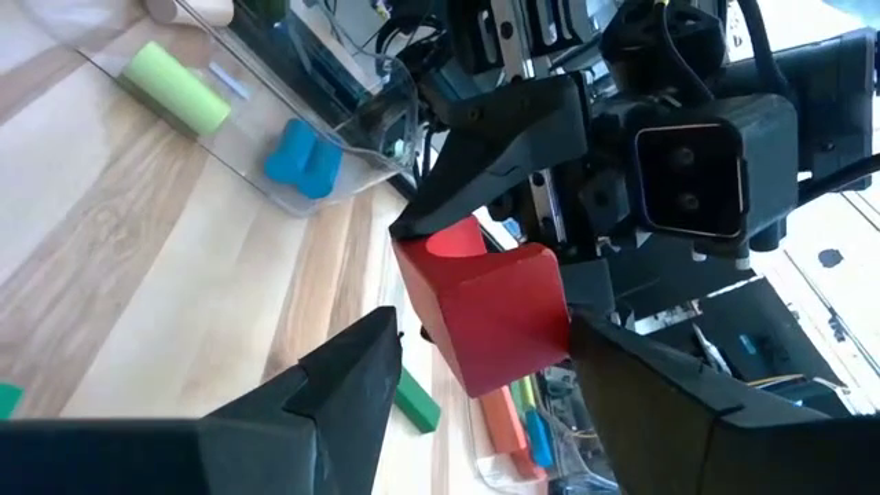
TCP lateral offset to the green cylinder near column 154, row 70 (inches; use signs: + is right) ... -7.8
the red block near column 487, row 297 gripper-relative location (inches; positive means right and up and forward) ... -0.1, 0.4, -0.1
Fingers up or down in cam image for the green cylinder near column 154, row 70 ... up
gripper approach distance the green cylinder near column 154, row 70 (inches) ... 8.1
